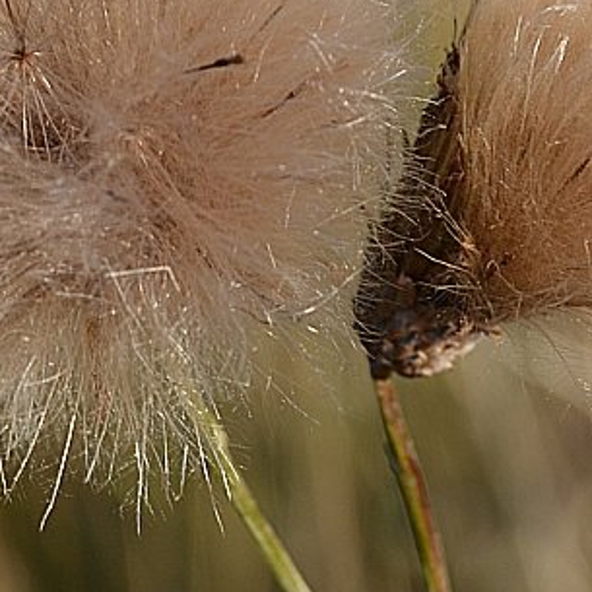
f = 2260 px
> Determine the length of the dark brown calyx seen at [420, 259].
Measured along its longest side, the dark brown calyx seen at [420, 259] is about 0.7in.
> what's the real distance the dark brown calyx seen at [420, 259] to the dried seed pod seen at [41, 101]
The distance from the dark brown calyx seen at [420, 259] to the dried seed pod seen at [41, 101] is 0.8in.
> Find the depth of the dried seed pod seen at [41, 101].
The camera is separated from the dried seed pod seen at [41, 101] by 4.5in.
